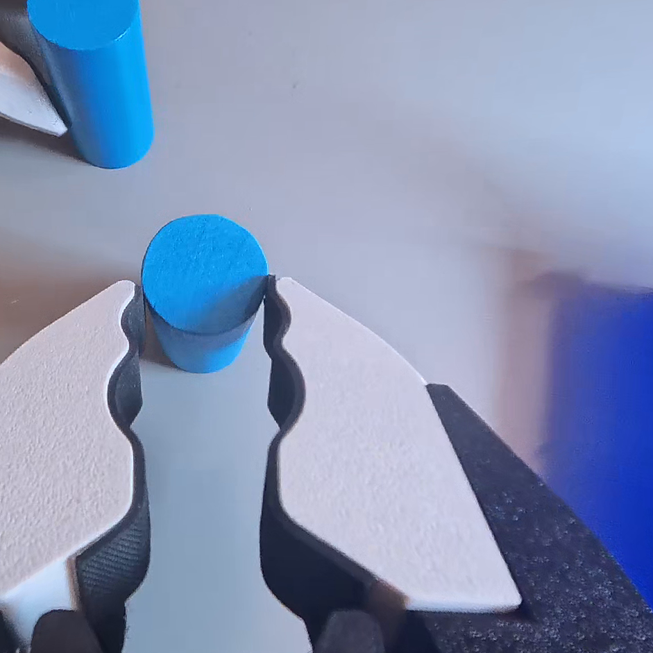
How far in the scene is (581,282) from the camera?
222 millimetres

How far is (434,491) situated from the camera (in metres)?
0.080

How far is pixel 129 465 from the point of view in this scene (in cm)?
7.4

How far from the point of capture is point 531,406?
0.675ft

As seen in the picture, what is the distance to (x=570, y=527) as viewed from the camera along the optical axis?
7.9cm

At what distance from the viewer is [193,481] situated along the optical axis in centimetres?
17.1

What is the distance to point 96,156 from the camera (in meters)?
0.180

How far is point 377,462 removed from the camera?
0.272 ft
